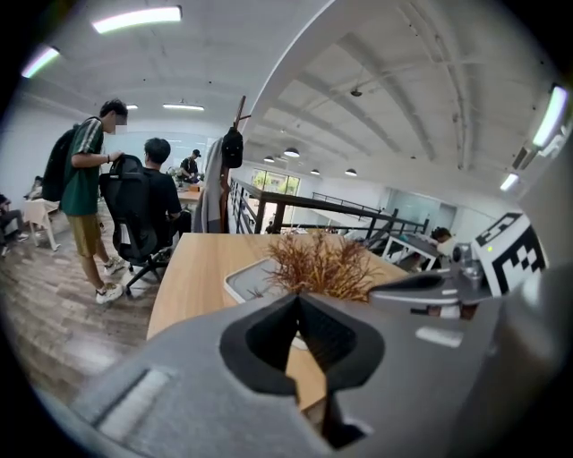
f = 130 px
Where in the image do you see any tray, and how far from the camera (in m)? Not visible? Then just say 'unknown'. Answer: 246,278, 0.41m
